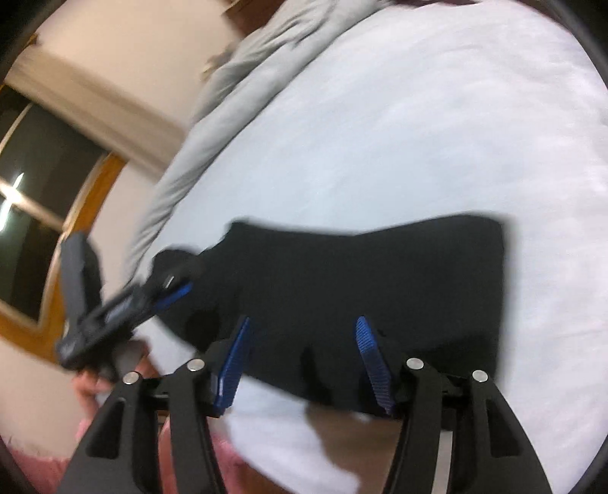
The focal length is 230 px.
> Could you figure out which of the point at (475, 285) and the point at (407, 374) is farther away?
the point at (475, 285)
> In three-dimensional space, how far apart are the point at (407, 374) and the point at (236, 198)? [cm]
49.2 cm
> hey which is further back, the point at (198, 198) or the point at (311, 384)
the point at (198, 198)
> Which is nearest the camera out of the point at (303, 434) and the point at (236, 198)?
the point at (303, 434)
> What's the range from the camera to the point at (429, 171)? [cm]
22.3 cm
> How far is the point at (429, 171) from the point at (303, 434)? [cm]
30.9 cm
